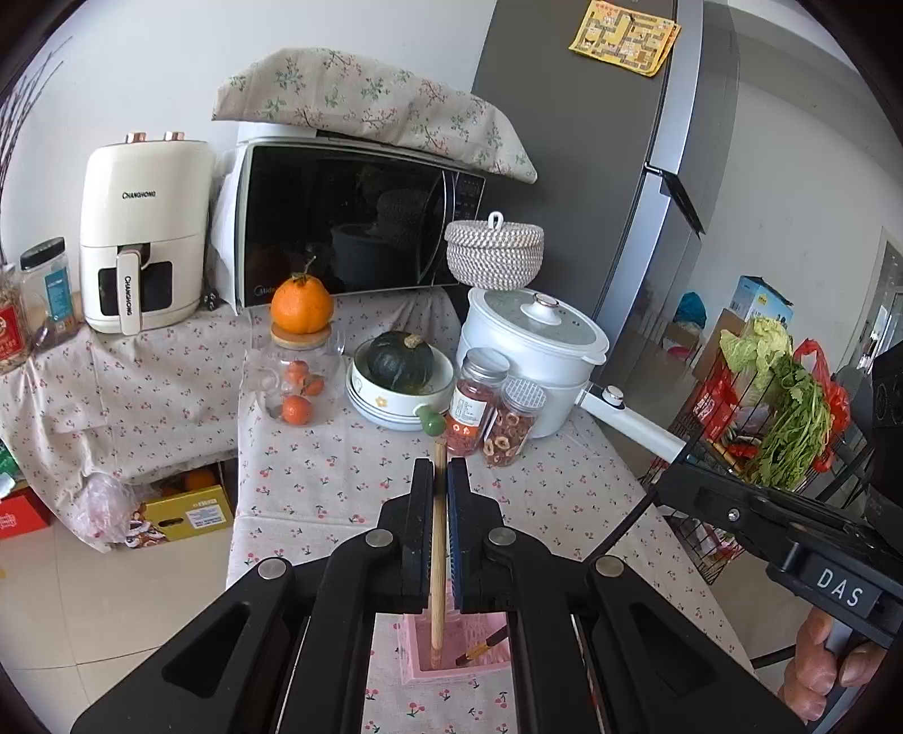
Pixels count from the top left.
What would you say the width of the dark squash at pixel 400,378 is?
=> 9.7 centimeters
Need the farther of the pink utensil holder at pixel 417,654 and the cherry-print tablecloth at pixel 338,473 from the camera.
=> the cherry-print tablecloth
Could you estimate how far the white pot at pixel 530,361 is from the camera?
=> 45.4 centimeters
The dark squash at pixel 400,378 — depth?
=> 47.7 centimeters
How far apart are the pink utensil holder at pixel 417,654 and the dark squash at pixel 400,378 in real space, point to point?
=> 35.4 centimeters
